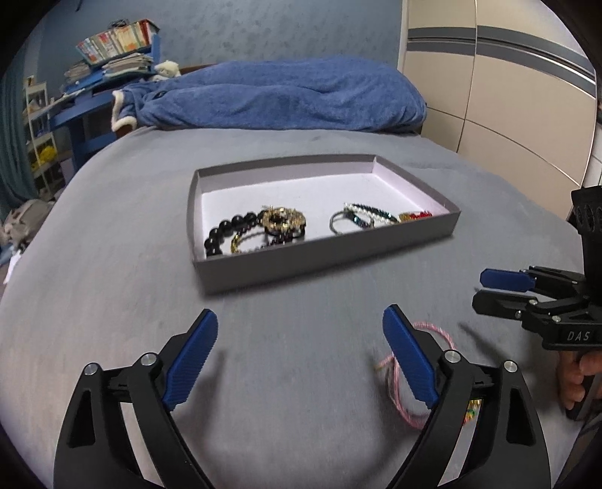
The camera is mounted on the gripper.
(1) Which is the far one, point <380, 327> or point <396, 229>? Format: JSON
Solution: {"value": "point <396, 229>"}
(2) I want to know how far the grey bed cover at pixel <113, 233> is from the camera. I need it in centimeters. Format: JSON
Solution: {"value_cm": 20.9}
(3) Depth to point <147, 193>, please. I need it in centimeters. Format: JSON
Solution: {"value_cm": 29.3}
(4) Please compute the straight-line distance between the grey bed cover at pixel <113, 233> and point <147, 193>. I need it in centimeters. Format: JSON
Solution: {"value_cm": 10.8}
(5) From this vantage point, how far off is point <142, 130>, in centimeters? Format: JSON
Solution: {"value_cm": 60.2}
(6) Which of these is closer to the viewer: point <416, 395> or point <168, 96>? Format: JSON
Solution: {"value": "point <416, 395>"}
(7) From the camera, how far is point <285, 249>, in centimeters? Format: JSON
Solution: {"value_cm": 16.0}
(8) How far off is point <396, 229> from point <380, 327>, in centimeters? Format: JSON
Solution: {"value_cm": 8.9}
